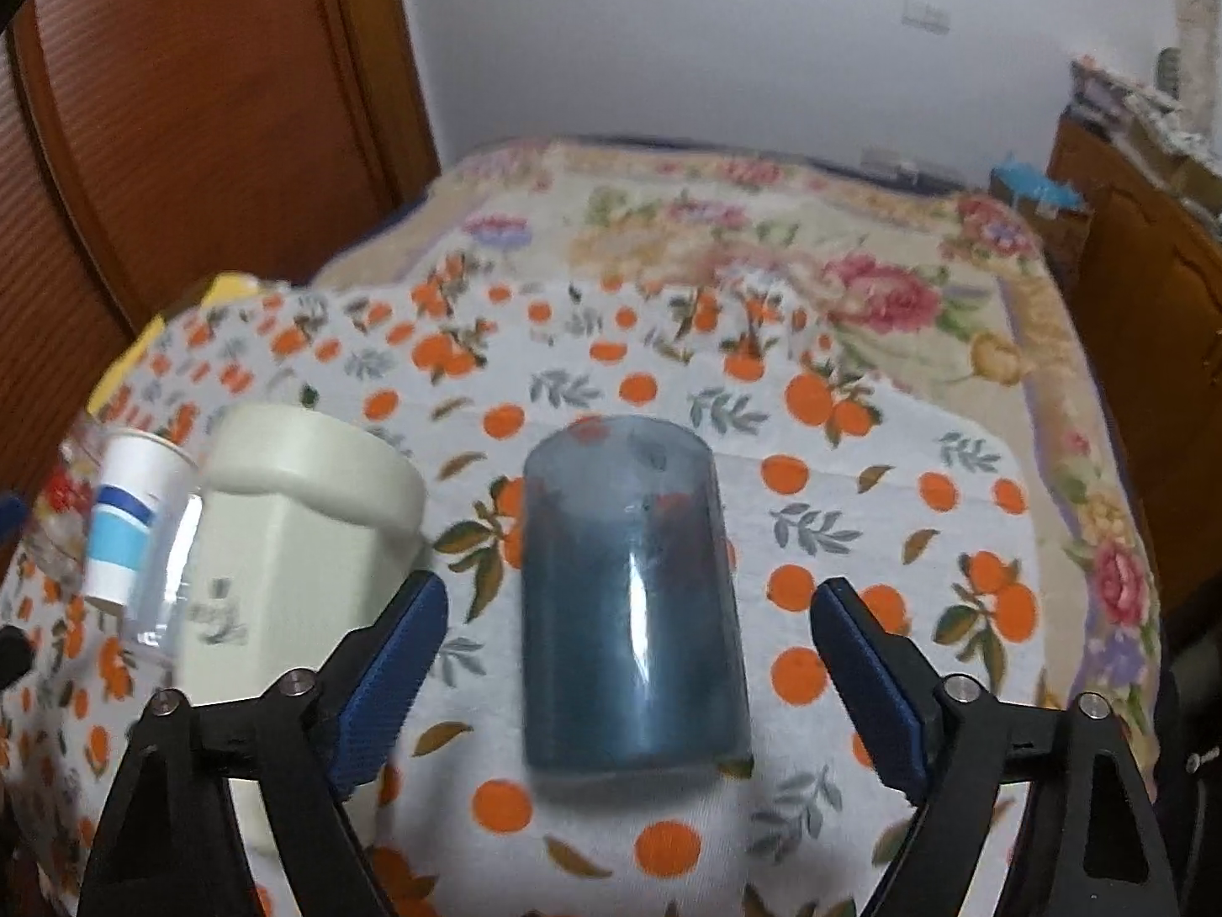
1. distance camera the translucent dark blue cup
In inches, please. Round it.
5 in
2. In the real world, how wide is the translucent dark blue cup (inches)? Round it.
2 in
